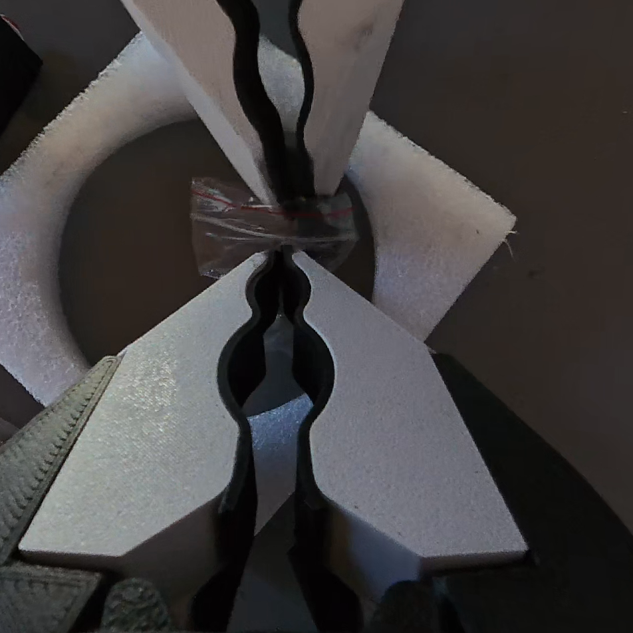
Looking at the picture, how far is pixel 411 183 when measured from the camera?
147mm

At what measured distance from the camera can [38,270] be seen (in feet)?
0.481

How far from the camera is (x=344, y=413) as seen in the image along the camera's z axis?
0.085 meters

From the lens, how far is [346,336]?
10.1cm

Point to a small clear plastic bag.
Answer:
[271,225]

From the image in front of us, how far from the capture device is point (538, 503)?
0.073 m

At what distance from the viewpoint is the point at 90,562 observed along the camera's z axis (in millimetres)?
63

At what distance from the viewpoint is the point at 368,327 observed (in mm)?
104

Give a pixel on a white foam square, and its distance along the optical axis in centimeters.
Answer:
[5, 266], 14.5 centimeters

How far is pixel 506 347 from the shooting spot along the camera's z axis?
148 millimetres
